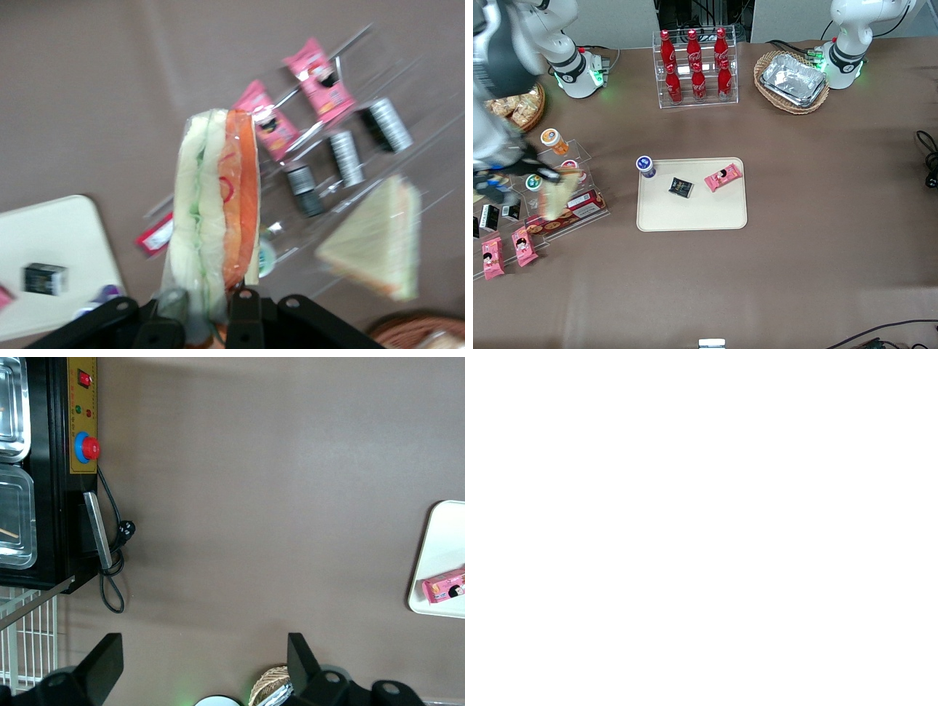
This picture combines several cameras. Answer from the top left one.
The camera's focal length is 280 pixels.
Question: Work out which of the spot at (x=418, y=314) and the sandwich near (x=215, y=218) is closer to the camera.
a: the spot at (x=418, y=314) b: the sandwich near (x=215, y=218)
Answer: b

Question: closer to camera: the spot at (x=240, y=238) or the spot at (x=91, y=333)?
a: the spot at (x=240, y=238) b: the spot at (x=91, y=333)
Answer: b

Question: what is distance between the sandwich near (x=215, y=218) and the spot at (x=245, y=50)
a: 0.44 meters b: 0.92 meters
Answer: a

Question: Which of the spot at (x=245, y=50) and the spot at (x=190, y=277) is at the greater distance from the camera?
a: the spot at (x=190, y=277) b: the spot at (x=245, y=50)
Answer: b

